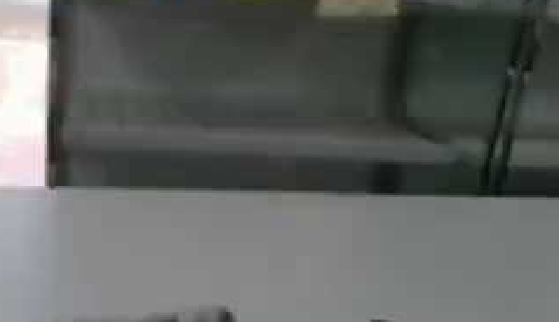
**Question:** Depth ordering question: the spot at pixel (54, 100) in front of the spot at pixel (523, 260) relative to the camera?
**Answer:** no

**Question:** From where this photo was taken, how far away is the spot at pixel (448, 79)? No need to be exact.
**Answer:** 1.6 meters

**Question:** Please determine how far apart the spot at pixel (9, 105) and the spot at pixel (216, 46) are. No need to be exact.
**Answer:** 0.6 meters

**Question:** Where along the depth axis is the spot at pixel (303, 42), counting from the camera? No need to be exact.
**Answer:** 1.6 meters

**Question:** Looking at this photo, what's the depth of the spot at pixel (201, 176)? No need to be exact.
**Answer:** 1.6 meters

